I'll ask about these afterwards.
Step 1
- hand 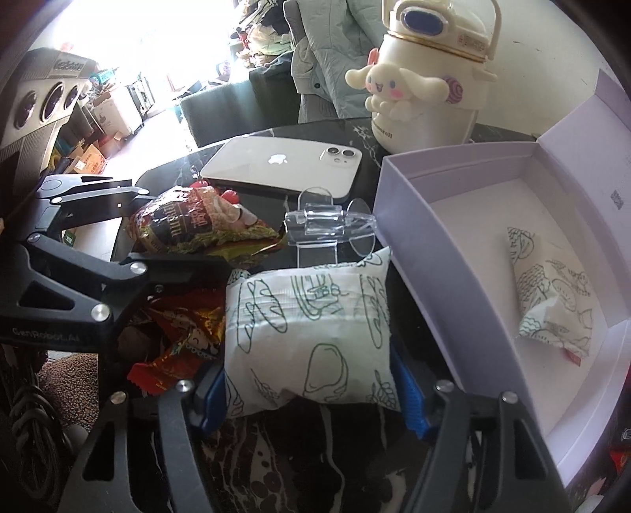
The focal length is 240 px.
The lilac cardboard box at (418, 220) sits 11.3 cm from the camera.
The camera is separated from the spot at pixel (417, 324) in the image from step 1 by 13.7 cm.
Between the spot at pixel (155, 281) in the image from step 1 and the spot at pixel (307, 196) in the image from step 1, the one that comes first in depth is the spot at pixel (155, 281) in the image from step 1.
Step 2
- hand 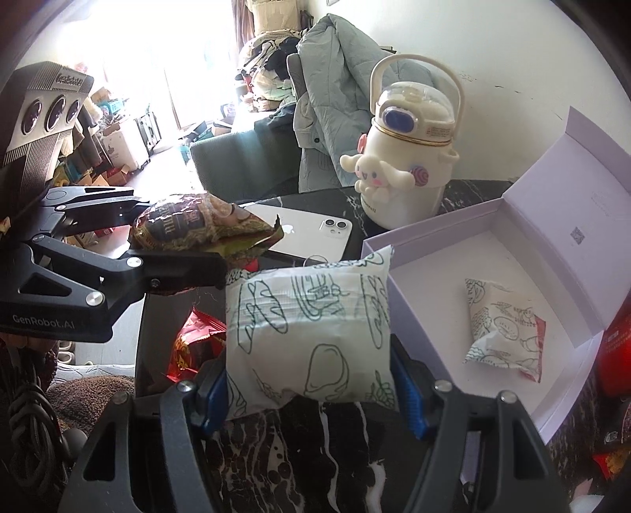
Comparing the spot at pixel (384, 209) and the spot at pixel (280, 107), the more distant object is the spot at pixel (280, 107).
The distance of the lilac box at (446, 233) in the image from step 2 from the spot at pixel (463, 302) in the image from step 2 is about 7.7 cm.
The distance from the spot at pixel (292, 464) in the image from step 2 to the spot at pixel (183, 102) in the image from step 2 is 414.0 cm.
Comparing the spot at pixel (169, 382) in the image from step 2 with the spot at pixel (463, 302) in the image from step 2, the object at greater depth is the spot at pixel (463, 302) in the image from step 2.
